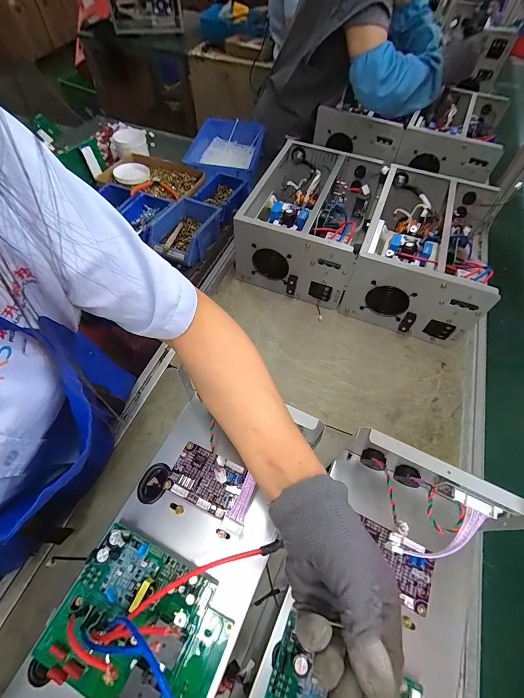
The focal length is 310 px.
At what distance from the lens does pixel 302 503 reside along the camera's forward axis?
0.239m

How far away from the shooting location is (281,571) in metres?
0.470

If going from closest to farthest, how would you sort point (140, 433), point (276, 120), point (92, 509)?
1. point (92, 509)
2. point (140, 433)
3. point (276, 120)

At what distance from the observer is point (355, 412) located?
62.6 cm

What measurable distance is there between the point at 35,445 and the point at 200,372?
0.472 feet

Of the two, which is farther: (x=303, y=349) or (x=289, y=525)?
(x=303, y=349)

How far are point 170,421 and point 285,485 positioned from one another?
0.416m

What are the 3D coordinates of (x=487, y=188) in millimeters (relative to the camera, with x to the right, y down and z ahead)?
(536, -380, 741)

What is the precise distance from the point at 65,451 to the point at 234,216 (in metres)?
0.528

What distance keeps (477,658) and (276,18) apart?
183.2 cm

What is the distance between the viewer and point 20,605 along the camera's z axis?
455mm

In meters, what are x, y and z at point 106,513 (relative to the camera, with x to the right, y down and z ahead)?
(-0.262, 0.279, 0.527)

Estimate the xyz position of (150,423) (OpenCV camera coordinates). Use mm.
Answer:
(-219, 146, 610)

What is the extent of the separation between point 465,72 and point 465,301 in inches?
27.85

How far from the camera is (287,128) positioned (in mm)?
1045

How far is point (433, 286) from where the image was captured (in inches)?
23.45

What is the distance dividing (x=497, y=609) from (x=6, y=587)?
746mm

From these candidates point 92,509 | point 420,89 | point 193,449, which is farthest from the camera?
point 420,89

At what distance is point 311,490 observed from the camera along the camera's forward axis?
24.0cm

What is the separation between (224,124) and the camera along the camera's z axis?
1047mm

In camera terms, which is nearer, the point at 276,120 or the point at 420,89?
the point at 420,89

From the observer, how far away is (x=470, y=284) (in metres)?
0.581
